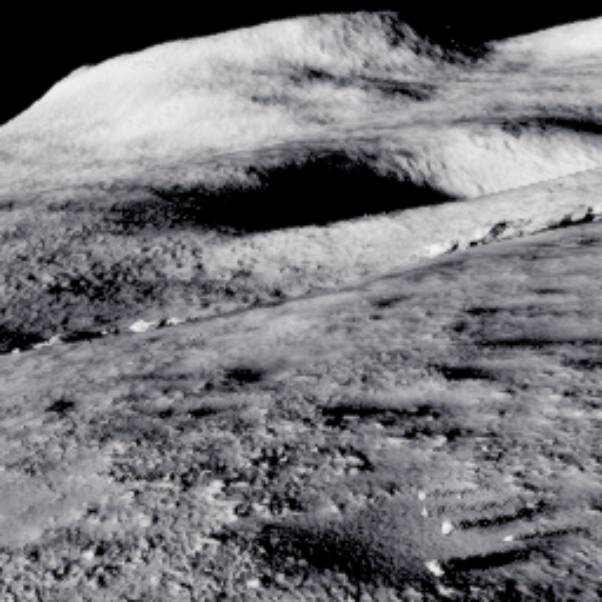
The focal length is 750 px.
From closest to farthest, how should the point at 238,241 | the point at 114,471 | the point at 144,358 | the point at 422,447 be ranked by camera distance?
1. the point at 422,447
2. the point at 114,471
3. the point at 144,358
4. the point at 238,241

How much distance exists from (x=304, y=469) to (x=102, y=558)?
123 cm

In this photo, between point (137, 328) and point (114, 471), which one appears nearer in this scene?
point (114, 471)

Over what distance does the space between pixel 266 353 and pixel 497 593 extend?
6023 mm

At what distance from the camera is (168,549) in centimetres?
320

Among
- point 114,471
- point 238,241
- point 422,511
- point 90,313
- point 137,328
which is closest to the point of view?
point 422,511

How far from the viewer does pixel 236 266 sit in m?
57.1

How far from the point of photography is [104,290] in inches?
2140

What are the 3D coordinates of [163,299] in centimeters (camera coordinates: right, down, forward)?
(-918, 14, 4918)

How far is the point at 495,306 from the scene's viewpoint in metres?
8.92

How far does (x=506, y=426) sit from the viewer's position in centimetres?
416

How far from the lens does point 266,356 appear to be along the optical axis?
8.15 metres

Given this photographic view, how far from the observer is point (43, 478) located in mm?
4738

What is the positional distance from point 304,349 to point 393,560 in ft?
17.9

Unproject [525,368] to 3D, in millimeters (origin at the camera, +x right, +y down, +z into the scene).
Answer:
(1595, 514, 5526)

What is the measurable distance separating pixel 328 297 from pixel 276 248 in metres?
47.9

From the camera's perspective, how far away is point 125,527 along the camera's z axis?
356cm

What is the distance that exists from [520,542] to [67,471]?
316 centimetres

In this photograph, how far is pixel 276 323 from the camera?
36.7ft

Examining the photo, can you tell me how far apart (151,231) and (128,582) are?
3093 inches

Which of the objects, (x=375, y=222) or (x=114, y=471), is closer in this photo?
(x=114, y=471)

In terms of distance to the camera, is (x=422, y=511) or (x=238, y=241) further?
(x=238, y=241)

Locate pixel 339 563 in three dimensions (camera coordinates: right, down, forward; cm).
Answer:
(14, 101, 279)
